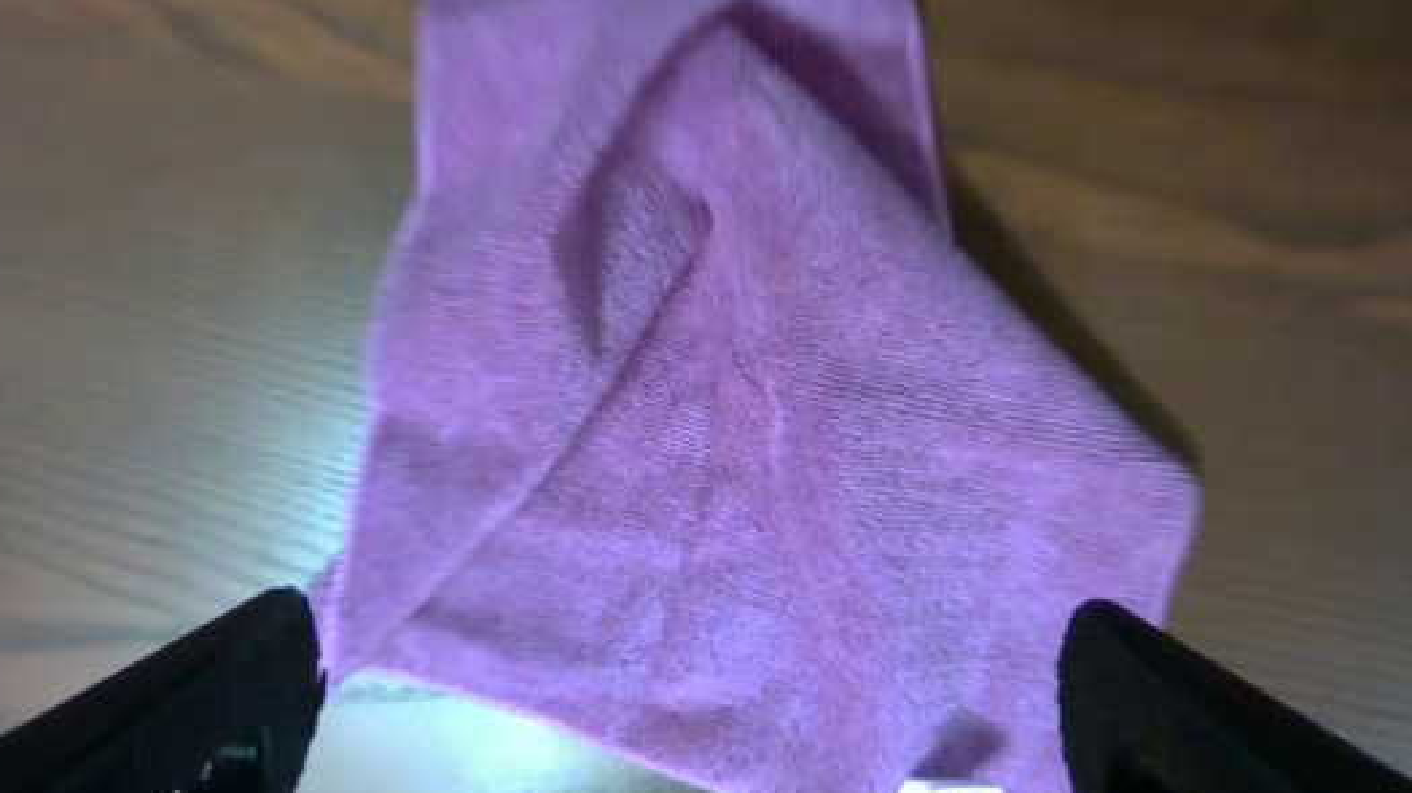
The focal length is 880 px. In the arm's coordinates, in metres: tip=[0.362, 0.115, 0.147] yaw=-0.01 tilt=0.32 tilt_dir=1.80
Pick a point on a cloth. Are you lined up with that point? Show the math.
Cloth: at (757, 498)
Spot straight below the gripper: (724, 402)
Gap right in the picture ≈ 0.009 m
Gap up in the picture ≈ -0.029 m
Picture right, in the arm's axes = (cos(yaw), sin(yaw)) = (cos(-0.01), sin(-0.01)) = (1.000, -0.010)
Picture up, in the arm's axes = (-sin(yaw), cos(yaw)) = (0.010, 1.000)
Move = gap right × picture right + gap up × picture up = 0.009 × (1.000, -0.010) + (-0.029) × (0.010, 1.000) = (0.009, -0.029) m
Goal = tip + move = (0.362, 0.115) + (0.009, -0.029) = (0.371, 0.086) m
Length of the move = √(0.009² + (-0.029)²) = 0.030 m
Lined up (within 0.02 m)? 0.030 ≥ 0.02, so no
